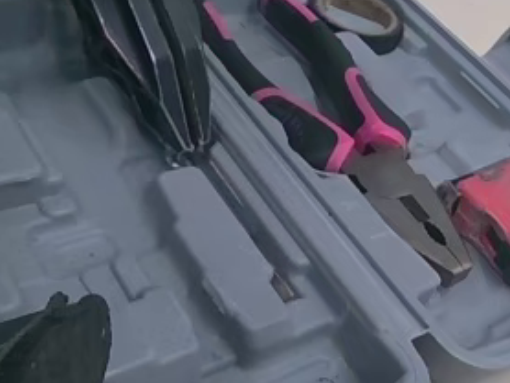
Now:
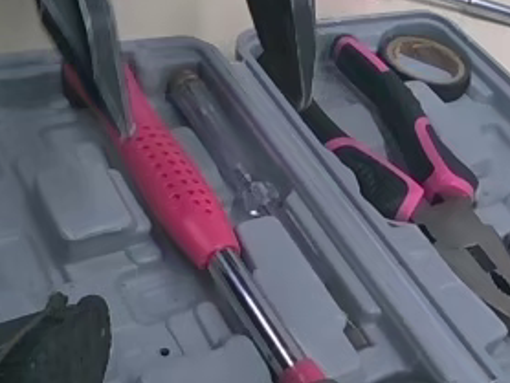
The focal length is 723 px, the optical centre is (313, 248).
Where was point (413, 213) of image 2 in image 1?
[343, 164]
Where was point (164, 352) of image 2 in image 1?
hidden
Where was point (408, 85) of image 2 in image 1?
[338, 36]
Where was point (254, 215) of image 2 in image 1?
[175, 166]
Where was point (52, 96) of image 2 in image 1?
out of view
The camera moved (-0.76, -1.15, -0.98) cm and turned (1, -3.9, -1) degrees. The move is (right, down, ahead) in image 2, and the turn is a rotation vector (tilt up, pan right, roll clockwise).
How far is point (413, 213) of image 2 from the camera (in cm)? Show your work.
Same point in image 1: (343, 164)
Lens distortion: small
Without the rotation = (343, 164) rotated by (-1, 3.9, 1) degrees = (394, 177)
Shift in y = 177 − 213 = -36 px
Pixels from centre = 177 − 248 = -71 px
Depth = (focal length × move down − pixels from centre × move ahead) / shift = (723 × (-1.15) − (-71) × (-0.98)) / (-36) = (-831.45 − 69.58) / (-36) = -901.03 / (-36) = 25.0 cm
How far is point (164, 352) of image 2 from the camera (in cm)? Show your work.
Same point in image 1: hidden, so can't triangulate
Depth ≈ 20.4 cm
